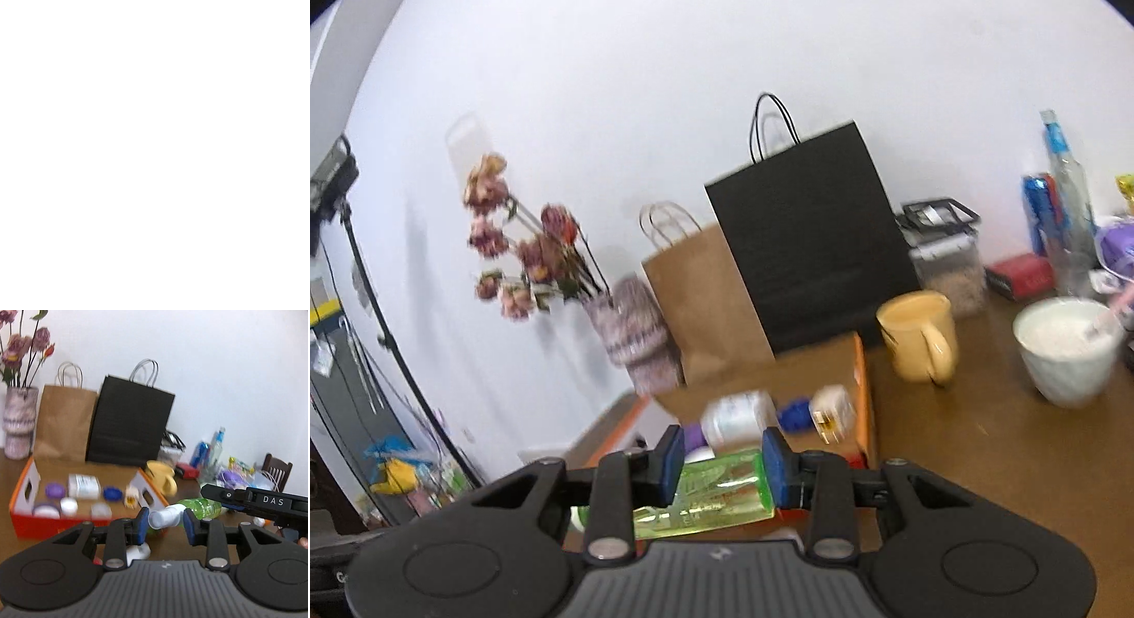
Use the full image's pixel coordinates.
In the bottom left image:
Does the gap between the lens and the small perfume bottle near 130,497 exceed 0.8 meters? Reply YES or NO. NO
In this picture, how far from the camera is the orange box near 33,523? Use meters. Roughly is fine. About 0.23 meters
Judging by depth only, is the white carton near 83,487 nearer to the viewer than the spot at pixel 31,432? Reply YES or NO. YES
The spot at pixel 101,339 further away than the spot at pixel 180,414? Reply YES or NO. NO
